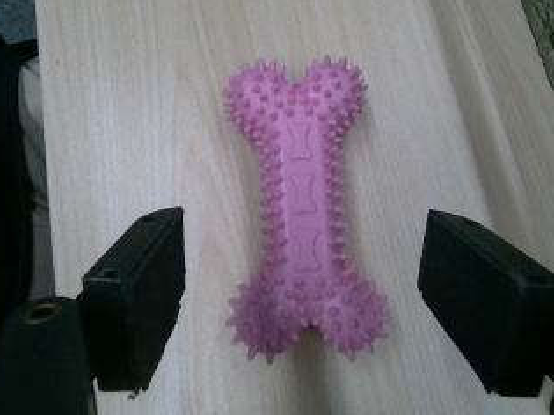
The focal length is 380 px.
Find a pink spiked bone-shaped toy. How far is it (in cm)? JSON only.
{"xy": [308, 291], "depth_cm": 13.4}
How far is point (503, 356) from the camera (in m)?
0.069
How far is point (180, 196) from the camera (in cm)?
17.2
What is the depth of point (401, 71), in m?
0.181
